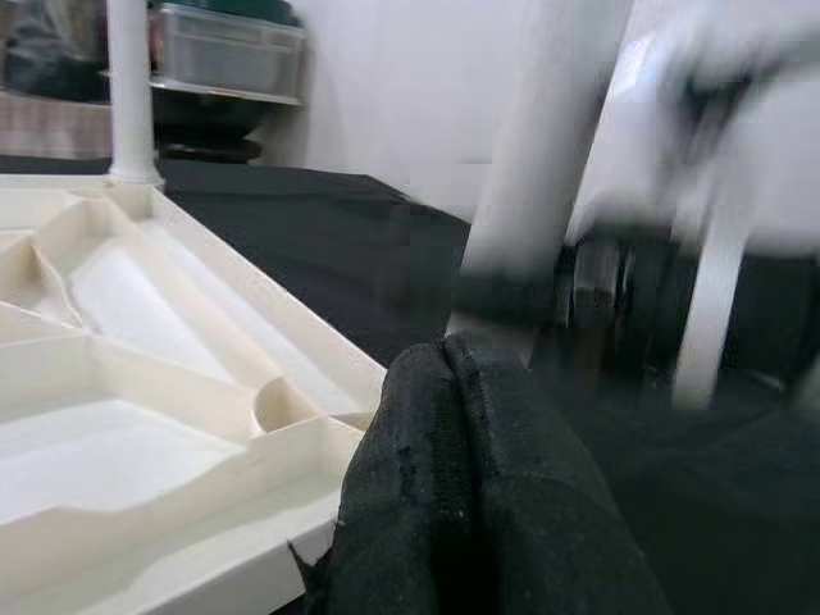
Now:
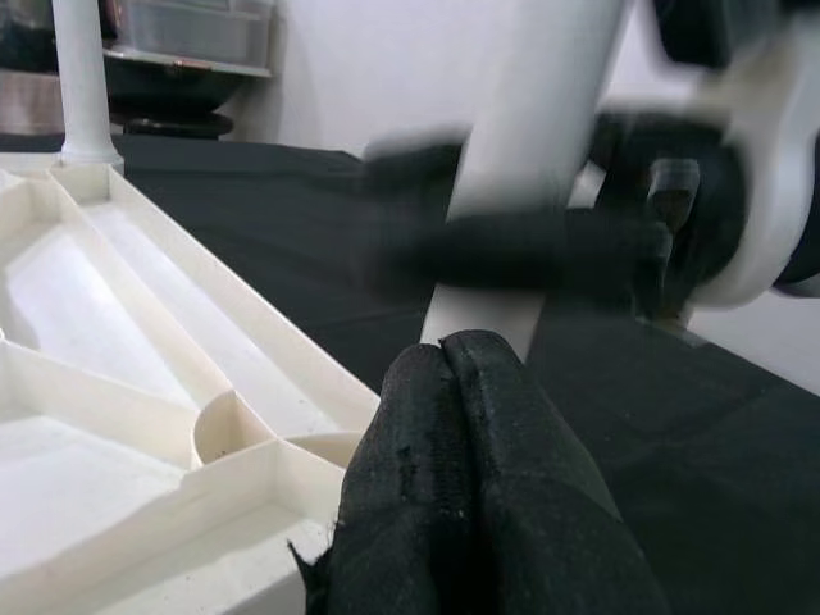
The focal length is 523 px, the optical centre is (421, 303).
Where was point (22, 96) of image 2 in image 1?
[67, 123]
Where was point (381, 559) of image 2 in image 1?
on the gripper
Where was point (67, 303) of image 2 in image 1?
[123, 307]
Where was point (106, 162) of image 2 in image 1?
[149, 183]
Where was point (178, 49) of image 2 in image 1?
[213, 79]
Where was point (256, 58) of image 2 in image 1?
[286, 87]
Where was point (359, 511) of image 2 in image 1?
on the gripper
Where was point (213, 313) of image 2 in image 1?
[253, 318]
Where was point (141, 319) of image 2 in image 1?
[190, 322]
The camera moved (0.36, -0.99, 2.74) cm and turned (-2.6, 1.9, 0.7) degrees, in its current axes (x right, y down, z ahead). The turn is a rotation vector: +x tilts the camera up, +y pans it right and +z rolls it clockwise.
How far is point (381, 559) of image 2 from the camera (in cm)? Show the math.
Match in image 1: it moves with the camera, so can't triangulate
Depth ~ 5.9 cm
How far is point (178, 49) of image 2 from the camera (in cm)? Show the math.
Match in image 1: (213, 79)
Lens distortion: small
Corrected for the turn = (213, 79) rotated by (2.6, -1.9, -0.7) degrees = (185, 50)
Parallax in x = 185 - 178 = 7 px, too small to triangulate
Depth ~ 94.2 cm
